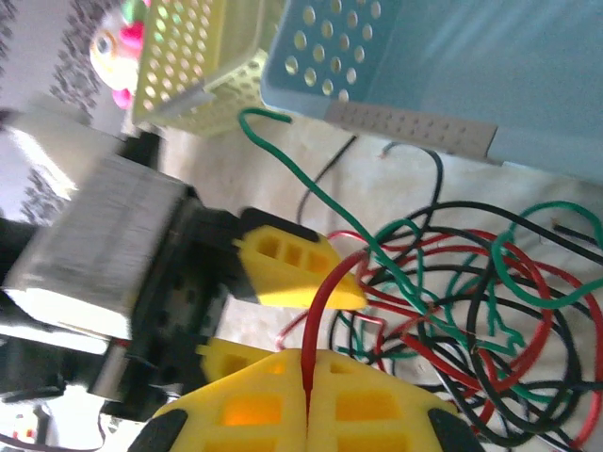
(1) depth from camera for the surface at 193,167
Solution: Approx. 43.4 centimeters
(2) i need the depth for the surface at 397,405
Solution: Approx. 6.5 centimeters
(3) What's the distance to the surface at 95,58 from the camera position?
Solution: Approx. 53.1 centimeters
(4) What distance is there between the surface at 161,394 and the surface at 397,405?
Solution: Approx. 11.4 centimeters
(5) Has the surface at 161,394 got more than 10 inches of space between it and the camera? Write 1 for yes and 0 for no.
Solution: 0
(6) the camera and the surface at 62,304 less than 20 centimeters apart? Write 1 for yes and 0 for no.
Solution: 1
